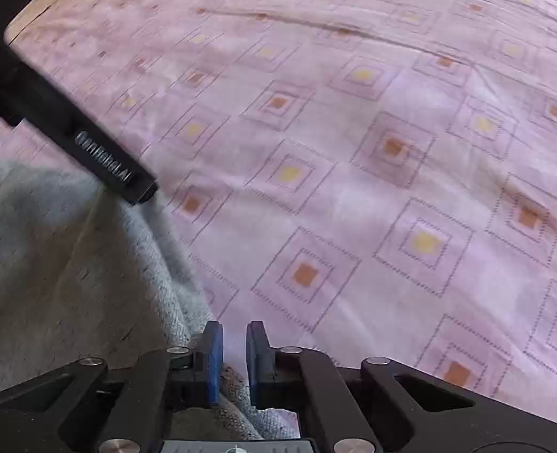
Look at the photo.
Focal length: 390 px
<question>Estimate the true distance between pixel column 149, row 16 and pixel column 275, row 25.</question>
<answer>170 mm.</answer>
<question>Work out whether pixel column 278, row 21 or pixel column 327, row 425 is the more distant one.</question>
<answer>Pixel column 278, row 21.</answer>
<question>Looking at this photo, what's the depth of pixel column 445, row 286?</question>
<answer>166 mm.</answer>
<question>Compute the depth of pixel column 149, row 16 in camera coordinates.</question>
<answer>374 mm.</answer>
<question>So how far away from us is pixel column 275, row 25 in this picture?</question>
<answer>299 mm.</answer>
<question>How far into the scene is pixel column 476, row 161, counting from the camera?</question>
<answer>193 mm.</answer>
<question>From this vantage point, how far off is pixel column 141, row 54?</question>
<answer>331 mm.</answer>
